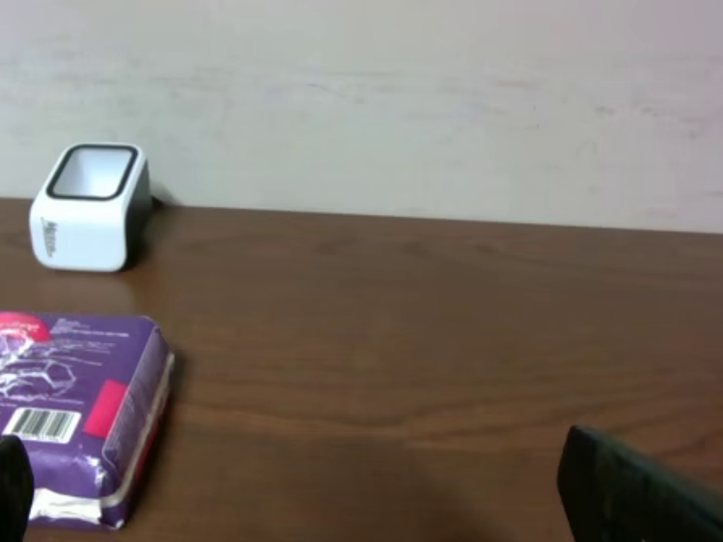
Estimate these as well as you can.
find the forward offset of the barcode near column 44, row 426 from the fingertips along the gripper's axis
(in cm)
approx. 12.1cm
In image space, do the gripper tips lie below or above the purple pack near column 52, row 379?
below
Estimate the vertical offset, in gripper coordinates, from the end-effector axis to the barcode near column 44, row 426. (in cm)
8.7cm down
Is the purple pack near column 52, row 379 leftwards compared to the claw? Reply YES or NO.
YES
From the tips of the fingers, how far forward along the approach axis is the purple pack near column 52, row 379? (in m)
approx. 0.151m
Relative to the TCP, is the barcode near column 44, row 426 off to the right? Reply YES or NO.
NO
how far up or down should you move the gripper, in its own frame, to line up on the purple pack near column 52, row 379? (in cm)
8.2cm down
